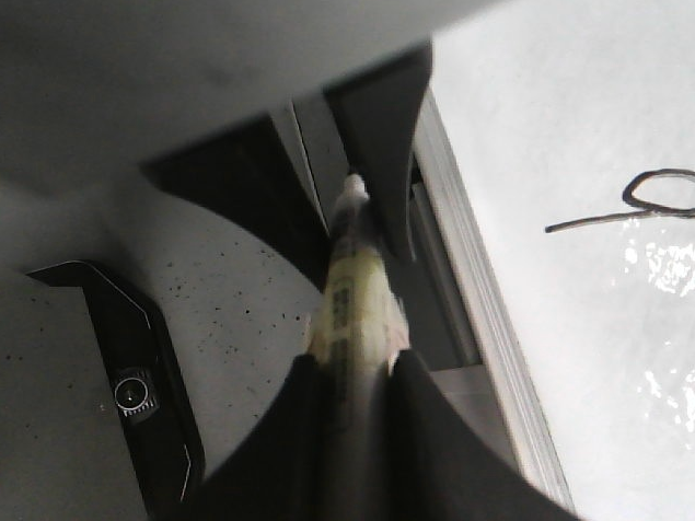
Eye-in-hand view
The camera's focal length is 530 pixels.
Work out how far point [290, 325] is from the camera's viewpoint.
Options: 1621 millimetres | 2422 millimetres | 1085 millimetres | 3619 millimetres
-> 1085 millimetres
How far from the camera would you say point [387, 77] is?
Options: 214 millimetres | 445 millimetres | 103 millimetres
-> 103 millimetres
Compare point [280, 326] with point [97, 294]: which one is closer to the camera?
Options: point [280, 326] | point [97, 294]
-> point [97, 294]
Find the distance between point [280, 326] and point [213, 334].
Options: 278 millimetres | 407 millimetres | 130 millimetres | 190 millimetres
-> 130 millimetres
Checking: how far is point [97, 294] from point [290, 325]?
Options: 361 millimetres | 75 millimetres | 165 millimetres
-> 361 millimetres
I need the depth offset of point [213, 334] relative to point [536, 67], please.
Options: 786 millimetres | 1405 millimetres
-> 786 millimetres
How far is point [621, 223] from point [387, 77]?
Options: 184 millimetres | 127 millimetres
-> 184 millimetres
